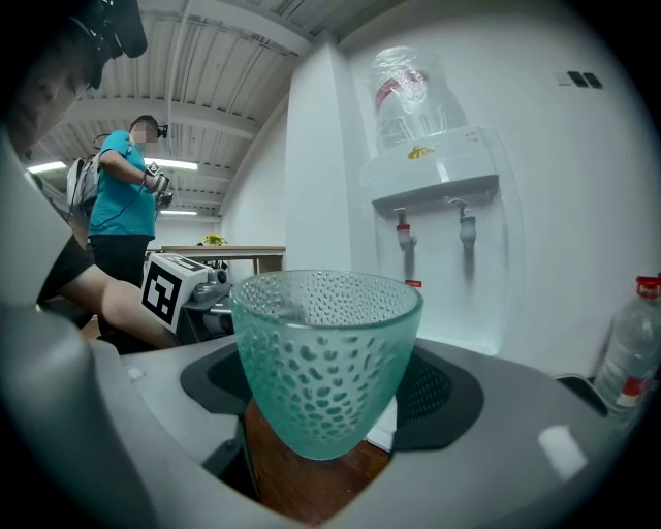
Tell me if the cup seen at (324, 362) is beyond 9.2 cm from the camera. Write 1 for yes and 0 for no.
0
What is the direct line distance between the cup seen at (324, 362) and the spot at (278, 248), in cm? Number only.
137.8
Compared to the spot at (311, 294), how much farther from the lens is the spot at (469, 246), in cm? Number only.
12.7
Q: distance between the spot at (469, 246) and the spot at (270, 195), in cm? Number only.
198.5
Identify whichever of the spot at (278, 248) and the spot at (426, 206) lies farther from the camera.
spot at (278, 248)
